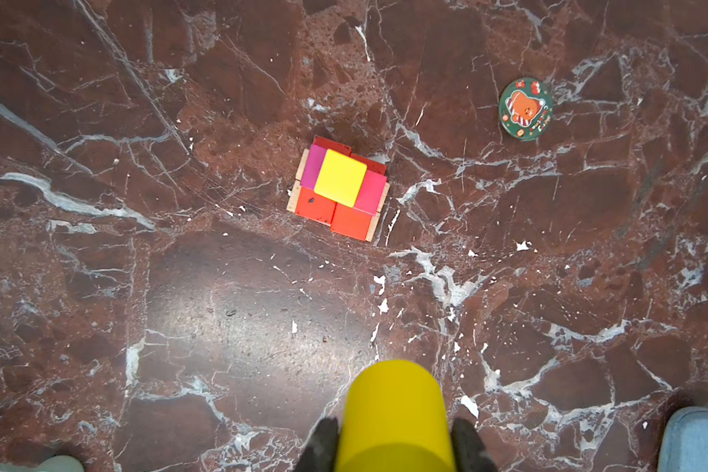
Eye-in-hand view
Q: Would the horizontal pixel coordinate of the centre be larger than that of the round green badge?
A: No
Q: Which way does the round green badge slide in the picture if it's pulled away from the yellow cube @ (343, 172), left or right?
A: Right
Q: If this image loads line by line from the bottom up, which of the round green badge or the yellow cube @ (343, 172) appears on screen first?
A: The yellow cube
